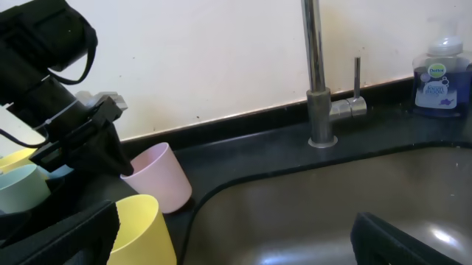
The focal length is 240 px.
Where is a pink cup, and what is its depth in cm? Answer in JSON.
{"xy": [158, 179], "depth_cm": 32.7}
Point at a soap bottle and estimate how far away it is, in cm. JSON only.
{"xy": [441, 66], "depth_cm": 41.8}
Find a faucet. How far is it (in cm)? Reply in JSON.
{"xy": [327, 111], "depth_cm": 40.4}
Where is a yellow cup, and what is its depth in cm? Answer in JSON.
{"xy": [143, 246], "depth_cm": 22.3}
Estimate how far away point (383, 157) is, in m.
0.367
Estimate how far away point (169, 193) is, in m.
0.340
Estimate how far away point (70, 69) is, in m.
0.483
